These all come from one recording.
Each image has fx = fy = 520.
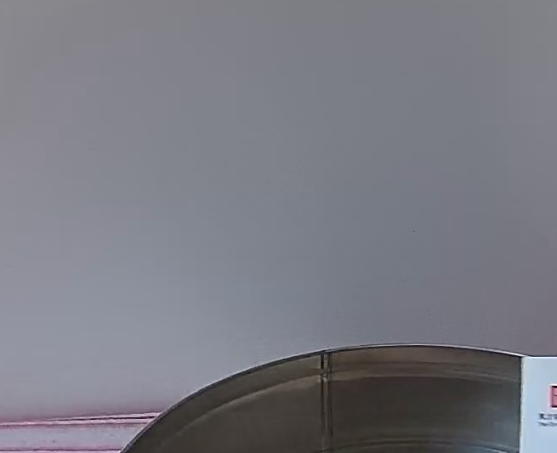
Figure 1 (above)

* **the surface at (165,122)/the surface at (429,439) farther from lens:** The surface at (165,122)
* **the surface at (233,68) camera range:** 31.3cm
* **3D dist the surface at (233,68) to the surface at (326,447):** 23.0cm
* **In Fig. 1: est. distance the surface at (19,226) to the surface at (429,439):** 28.5cm
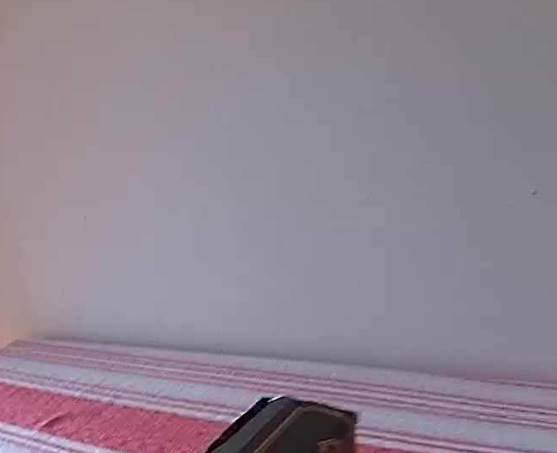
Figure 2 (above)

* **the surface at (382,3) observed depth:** 34.2cm
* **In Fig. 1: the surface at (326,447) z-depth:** 26.9cm
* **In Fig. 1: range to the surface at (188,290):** 33.0cm
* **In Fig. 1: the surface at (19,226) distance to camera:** 31.4cm
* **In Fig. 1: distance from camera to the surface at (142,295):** 32.8cm
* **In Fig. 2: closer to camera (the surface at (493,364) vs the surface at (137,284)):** The surface at (493,364)
